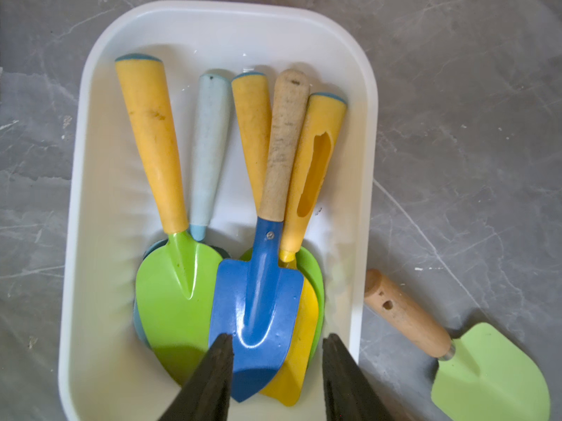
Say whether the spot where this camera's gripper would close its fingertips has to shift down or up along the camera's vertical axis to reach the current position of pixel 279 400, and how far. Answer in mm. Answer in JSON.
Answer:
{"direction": "down", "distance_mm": 73}

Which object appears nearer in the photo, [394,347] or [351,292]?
[351,292]

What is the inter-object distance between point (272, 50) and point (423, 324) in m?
0.20

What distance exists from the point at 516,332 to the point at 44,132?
0.42 metres

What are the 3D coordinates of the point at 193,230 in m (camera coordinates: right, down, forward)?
(-0.067, 0.014, 0.177)

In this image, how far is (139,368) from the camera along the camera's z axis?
0.16 metres

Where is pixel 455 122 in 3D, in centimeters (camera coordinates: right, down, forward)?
(14.3, -6.7, 20.1)

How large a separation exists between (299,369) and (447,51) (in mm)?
262

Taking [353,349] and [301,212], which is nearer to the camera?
[353,349]

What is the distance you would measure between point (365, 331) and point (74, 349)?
0.20m

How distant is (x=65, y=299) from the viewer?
0.13 meters

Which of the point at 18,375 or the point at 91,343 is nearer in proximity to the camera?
the point at 91,343

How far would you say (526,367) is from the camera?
0.20m

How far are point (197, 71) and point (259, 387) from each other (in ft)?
0.73

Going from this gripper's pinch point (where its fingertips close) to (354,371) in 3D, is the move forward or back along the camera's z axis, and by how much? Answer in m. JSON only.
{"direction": "back", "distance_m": 0.021}

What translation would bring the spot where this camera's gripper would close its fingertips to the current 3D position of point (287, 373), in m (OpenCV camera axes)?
(0.008, 0.058, 0.075)

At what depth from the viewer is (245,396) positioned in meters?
0.17

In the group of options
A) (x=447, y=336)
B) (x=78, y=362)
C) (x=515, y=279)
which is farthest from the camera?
(x=515, y=279)

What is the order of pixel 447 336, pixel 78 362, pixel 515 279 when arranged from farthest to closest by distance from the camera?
pixel 515 279, pixel 447 336, pixel 78 362

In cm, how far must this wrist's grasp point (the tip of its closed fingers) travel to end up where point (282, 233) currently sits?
8.1

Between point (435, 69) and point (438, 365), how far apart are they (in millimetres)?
227

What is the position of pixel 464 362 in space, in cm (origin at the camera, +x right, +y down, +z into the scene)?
(14.5, 11.3, 19.5)

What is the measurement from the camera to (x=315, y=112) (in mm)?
152

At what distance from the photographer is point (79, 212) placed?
127mm

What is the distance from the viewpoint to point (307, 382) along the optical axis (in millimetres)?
165

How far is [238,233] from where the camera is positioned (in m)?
0.19

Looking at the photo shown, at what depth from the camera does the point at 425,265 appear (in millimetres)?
200
